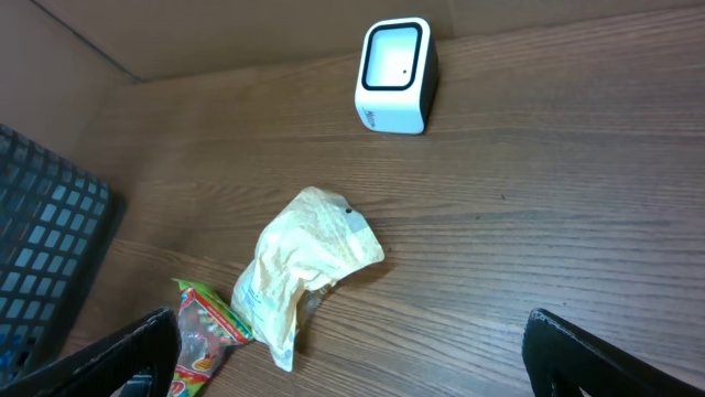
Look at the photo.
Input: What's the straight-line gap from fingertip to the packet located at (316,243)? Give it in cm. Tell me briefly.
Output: The distance separating the packet located at (316,243) from the fingertips is 30.5 centimeters.
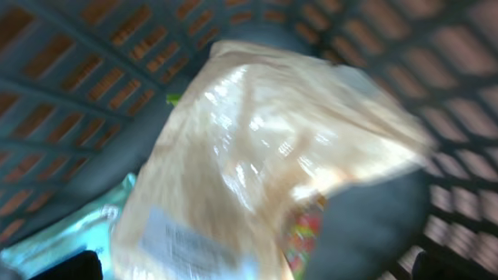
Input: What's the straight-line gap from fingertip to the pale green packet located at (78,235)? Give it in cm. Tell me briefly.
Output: The distance separating the pale green packet located at (78,235) from the fingertips is 17.8 centimeters.
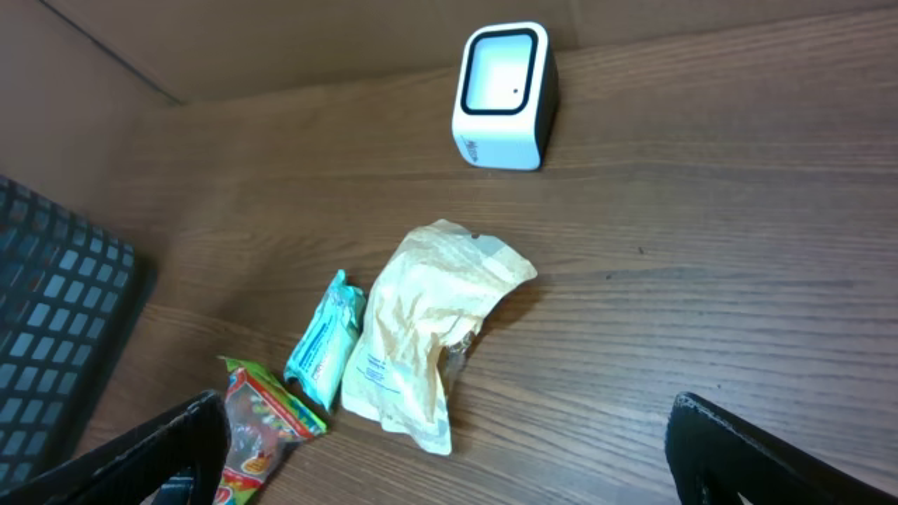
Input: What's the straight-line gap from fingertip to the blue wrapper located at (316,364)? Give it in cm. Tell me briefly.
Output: The distance separating the blue wrapper located at (316,364) from the fingertips is 38.4 centimeters.
